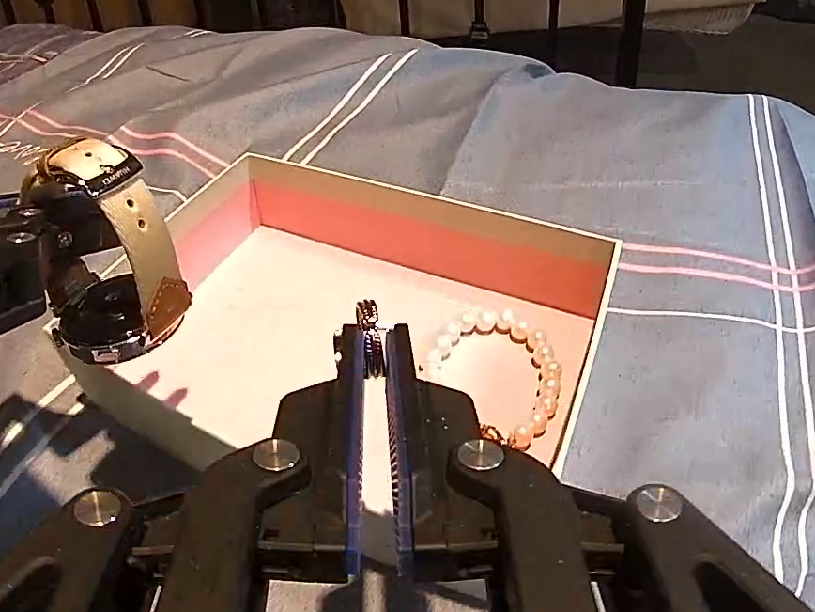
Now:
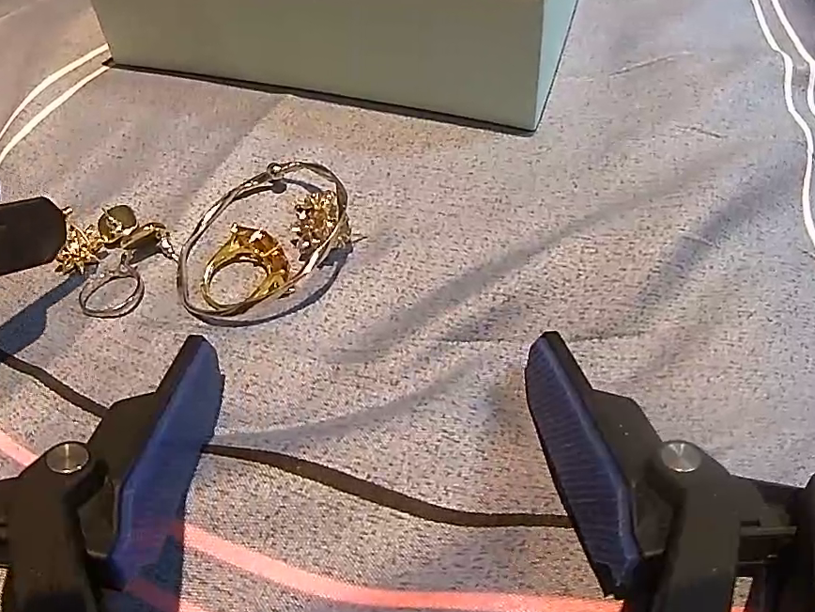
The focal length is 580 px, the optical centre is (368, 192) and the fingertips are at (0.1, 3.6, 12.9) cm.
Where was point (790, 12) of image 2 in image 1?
[814, 371]
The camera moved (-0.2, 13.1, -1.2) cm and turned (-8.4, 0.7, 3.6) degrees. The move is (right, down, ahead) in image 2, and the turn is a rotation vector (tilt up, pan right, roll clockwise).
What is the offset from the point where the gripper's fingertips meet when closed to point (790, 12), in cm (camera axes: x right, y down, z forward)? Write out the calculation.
Same point in image 1: (814, 371)
Lens distortion: too large to triangulate
Depth by eye ≈ 22.6 cm
Right of the camera ≈ 21.4 cm
Down from the camera ≈ -9.1 cm
From the fingertips = (right, down, depth) − fingertips = (21.4, -9.1, 22.6) − (0.1, 3.6, 12.9) = (21.3, -12.7, 9.7) cm
Between the fingers? no
